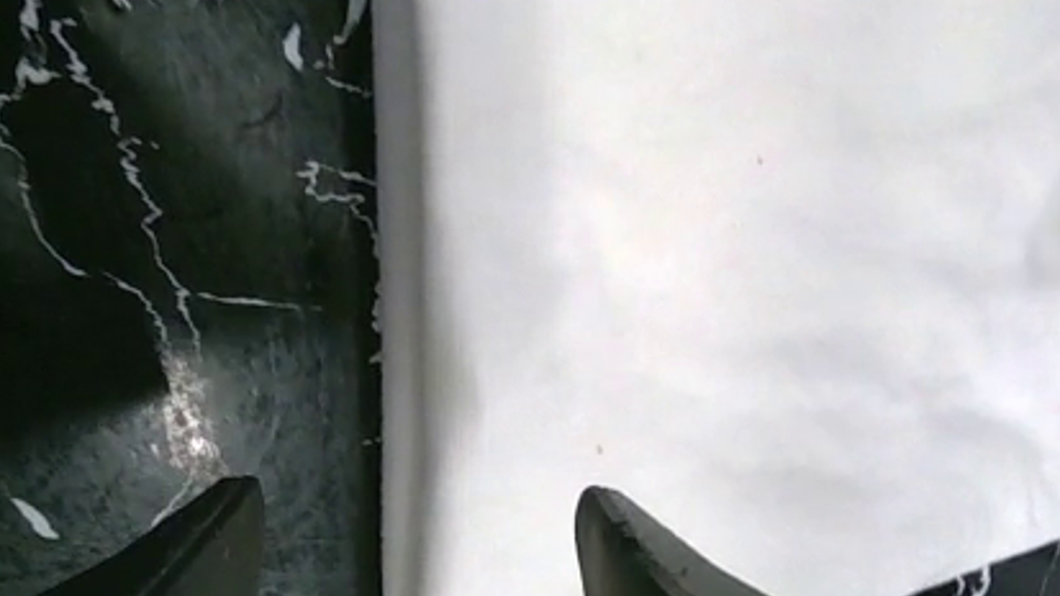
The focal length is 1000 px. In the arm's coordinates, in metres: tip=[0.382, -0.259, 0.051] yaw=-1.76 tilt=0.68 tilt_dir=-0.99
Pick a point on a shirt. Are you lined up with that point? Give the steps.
Shirt: pixel (763, 222)
Where the gripper would land if it went straight down: (311, 412)
Offset right in the image ~ 0.091 m
Offset up in the image ~ 0.028 m
Image right, in the arm's axes = (cos(yaw), sin(yaw)) = (cos(-1.76), sin(-1.76)) = (-0.188, -0.982)
Image up, in the arm's axes = (-sin(yaw), cos(yaw)) = (0.982, -0.188)
Move = offset right * image right + offset up * image up = 0.091 * (-0.188, -0.982) + 0.028 * (0.982, -0.188) = (0.010, -0.095) m
New position = tip + move = (0.382, -0.259) + (0.010, -0.095) = (0.392, -0.354) m
Distance to move = sqrt(0.010**2 + (-0.095)**2) = 0.096 m
Lined up (within 0.02 m)? 0.096 >= 0.02, so no
